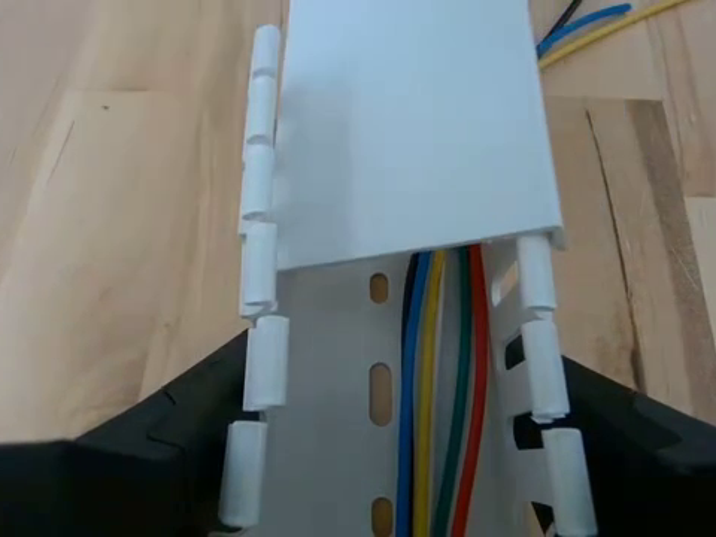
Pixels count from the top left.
**Question:** Which is the more distant of the spot at (182, 369) and the spot at (228, 384)?
**Answer:** It's the spot at (182, 369).

**Question:** Which is the more distant of the spot at (51, 51) and the spot at (24, 328)?
**Answer:** It's the spot at (51, 51).

**Question:** Which is the more distant of the spot at (636, 409) and the spot at (464, 399)?
**Answer:** It's the spot at (464, 399).

**Question:** What's the depth of the spot at (588, 373) in this frame?
**Answer:** 8.3 cm or so.

**Question:** Could you tell me how far apart the spot at (588, 373) and the spot at (24, 328) really are?
**Answer:** Just about 11.6 cm.

